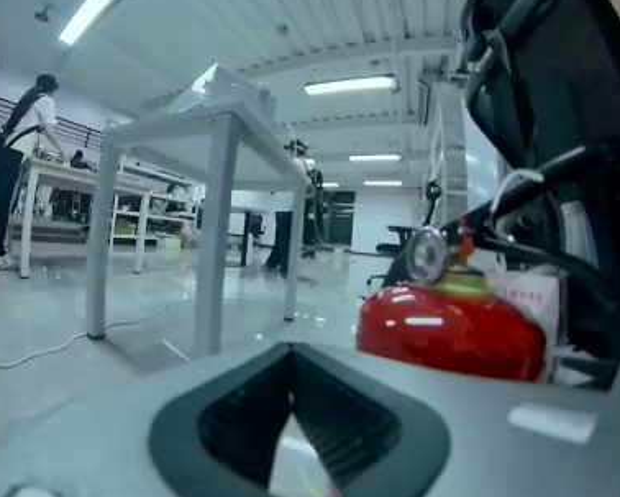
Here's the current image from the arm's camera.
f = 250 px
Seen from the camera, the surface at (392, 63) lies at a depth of 2.7 m.
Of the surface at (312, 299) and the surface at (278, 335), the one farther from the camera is the surface at (312, 299).
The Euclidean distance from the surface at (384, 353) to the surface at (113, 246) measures 4.4 m.
